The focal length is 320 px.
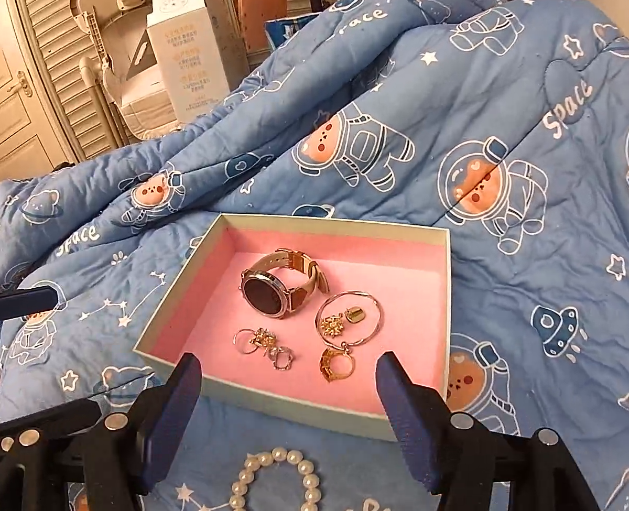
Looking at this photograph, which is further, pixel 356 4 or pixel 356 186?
pixel 356 4

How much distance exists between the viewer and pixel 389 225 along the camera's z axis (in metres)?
0.243

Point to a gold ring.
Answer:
(337, 363)

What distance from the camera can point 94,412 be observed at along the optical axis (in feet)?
0.345

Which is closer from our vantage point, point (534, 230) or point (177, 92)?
point (534, 230)

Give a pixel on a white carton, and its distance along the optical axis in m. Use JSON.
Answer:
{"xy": [188, 55], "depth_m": 0.453}

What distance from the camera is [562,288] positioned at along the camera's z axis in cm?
21.7

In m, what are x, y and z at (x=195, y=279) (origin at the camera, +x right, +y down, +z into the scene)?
(-0.098, 0.019, 0.252)

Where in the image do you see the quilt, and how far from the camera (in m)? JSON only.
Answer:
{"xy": [523, 90], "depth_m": 0.195}

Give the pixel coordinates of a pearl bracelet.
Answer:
[282, 454]

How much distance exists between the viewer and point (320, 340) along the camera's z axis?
9.17 inches

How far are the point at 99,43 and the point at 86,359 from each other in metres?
1.239

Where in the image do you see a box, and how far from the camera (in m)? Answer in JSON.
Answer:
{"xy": [266, 405], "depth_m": 0.175}

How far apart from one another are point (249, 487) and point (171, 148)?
355 millimetres

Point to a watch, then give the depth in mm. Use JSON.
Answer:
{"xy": [269, 293], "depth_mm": 237}

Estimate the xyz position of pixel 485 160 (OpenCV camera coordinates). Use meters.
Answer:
(0.142, -0.079, 0.232)

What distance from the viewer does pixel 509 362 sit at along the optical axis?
0.195 m

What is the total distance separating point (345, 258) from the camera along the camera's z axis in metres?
0.282

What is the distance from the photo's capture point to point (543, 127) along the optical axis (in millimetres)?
201

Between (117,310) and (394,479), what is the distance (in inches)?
10.83

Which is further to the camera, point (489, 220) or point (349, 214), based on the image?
point (349, 214)

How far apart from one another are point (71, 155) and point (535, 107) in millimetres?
1624

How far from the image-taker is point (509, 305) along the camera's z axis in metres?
0.229
